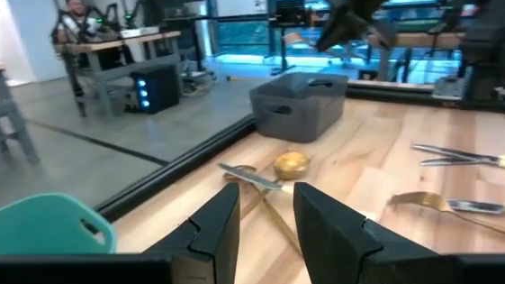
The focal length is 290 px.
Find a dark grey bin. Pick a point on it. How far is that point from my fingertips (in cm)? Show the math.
Where the fingertips would meet: at (266, 196), depth ≈ 11.0 cm
Dark grey bin: at (297, 102), depth ≈ 51.2 cm
Forward = object depth − fingertip depth = 51.2 − 11.0 = 40.2 cm
Right of the fingertips ≈ 9.2 cm
Down from the fingertips ≈ -9.4 cm
Distance = √(forward² + right² + down²) = √(40.2² + 9.2² + (-9.4)²) = 42.3 cm
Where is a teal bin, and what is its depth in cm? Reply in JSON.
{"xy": [35, 227], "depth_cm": 27.6}
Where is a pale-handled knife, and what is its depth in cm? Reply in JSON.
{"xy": [465, 206], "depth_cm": 33.0}
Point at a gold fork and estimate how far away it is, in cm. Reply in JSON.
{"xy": [426, 199], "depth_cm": 32.7}
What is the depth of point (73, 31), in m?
3.01
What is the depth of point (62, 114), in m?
3.70
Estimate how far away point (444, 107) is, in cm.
61.4
